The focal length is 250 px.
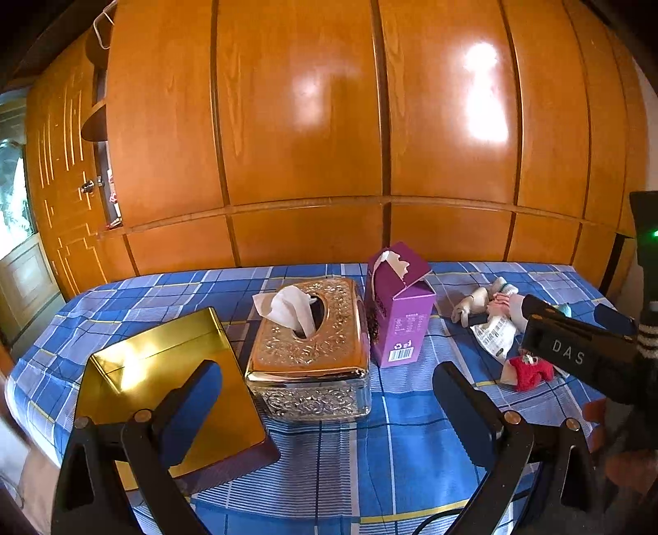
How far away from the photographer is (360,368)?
0.215 m

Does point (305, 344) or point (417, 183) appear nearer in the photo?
point (305, 344)

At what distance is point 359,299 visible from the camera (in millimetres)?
312

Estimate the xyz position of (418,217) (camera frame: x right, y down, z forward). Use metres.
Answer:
(0.222, -0.172, 0.572)

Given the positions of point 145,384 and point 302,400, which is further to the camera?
point 145,384

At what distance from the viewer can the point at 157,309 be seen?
48.8cm

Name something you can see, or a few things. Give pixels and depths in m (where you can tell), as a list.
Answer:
- gold tin (165,371): 0.337 m
- window (12,194)
- glossy wooden wall panels (296,124): 0.467 m

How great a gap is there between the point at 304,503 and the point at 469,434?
0.206m

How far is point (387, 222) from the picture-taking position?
583mm

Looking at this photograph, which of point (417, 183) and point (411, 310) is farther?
point (417, 183)

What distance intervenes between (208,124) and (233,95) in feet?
0.301

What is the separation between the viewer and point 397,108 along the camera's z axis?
44.0 cm

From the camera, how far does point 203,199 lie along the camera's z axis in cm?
55.4

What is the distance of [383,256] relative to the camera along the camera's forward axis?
1.066 ft

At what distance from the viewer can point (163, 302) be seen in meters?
0.507

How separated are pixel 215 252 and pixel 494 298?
666 mm

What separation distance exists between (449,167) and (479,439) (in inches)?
23.76

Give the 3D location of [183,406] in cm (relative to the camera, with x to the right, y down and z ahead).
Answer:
(-5.2, 4.3, 7.4)
